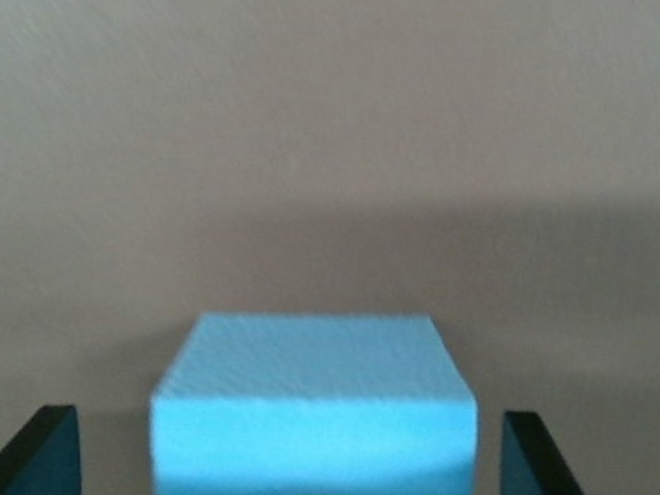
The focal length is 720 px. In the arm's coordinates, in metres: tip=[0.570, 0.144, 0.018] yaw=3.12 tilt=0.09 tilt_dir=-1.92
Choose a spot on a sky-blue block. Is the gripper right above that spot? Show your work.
Sky-blue block: at (309, 460)
Going straight down, the gripper lands at: (297, 426)
Error right in the image: about 0.003 m
Error up in the image: about 0.007 m (measured in the arm's xy plane; from this camera angle, the point appears below the landing spot)
Image right, in the arm's axes = (cos(yaw), sin(yaw)) = (cos(3.12), sin(3.12)) = (-1.000, 0.022)
Image up, in the arm's axes = (-sin(yaw), cos(yaw)) = (-0.022, -1.000)
Move = error right * image right + error up * image up = 0.003 * (-1.000, 0.022) + 0.007 * (-0.022, -1.000) = (-0.003, -0.007) m
New position = tip + move = (0.570, 0.144) + (-0.003, -0.007) = (0.567, 0.137) m
Distance to move = sqrt((-0.003)^2 + (-0.007)^2) = 0.008 m
Lined up (within 0.02 m)? 0.008 < 0.02, so yes
